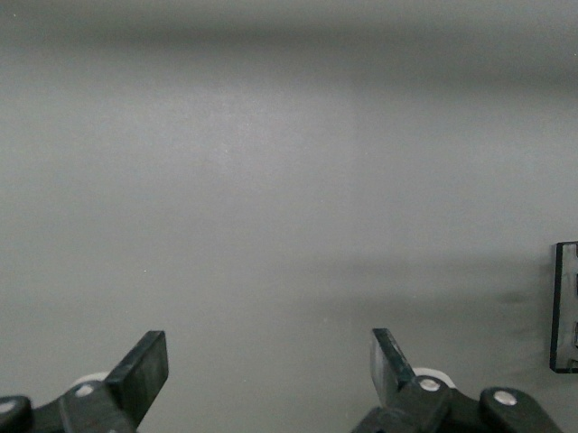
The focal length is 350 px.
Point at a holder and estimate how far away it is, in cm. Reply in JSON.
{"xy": [564, 308], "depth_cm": 58.5}
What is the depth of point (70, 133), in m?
0.586
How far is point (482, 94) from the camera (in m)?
0.556
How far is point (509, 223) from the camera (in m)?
0.579
